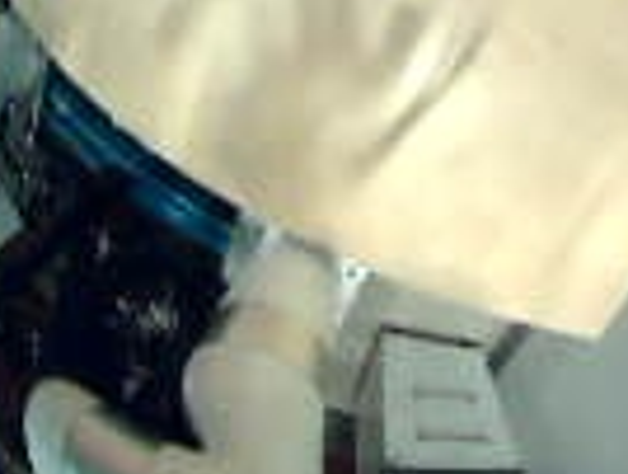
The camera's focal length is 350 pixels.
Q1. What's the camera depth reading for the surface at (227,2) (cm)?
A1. Looks like 26.3 cm.

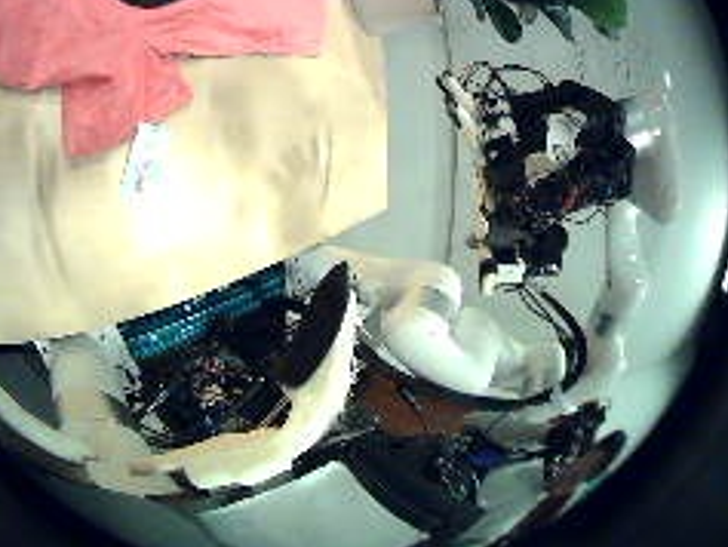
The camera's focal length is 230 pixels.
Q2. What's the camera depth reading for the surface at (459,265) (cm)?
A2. Looks like 124.0 cm.

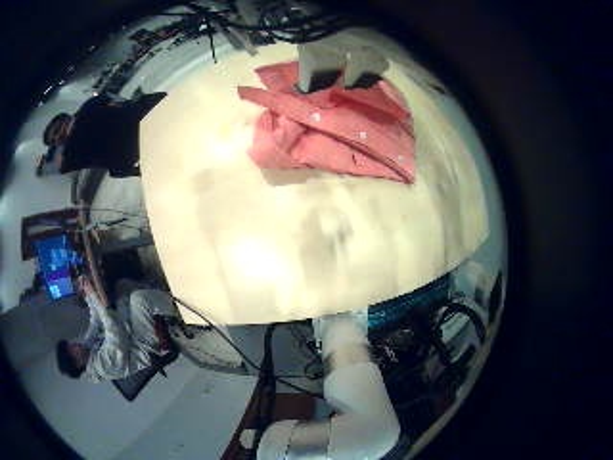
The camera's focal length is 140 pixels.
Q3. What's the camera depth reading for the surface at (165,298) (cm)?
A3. Looks like 102.3 cm.

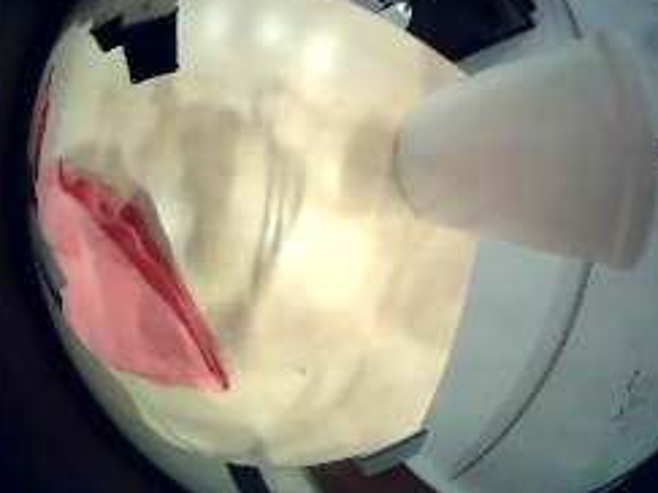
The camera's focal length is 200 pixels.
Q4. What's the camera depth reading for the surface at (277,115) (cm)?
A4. Looks like 15.0 cm.

